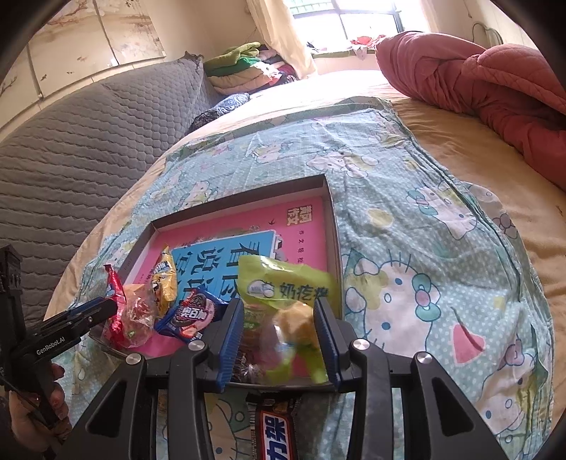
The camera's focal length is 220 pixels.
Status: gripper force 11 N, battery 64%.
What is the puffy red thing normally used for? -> Keeping warm in bed
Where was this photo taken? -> It was taken in a bedroom.
Please compute the straight-line distance between the green packet at 283,283 and point 375,319. Answer in centimetres. Reply in plain English. -> The distance separating the green packet at 283,283 and point 375,319 is roughly 7.4 cm.
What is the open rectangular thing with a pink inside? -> Box
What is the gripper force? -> The gripper force is 11 N.
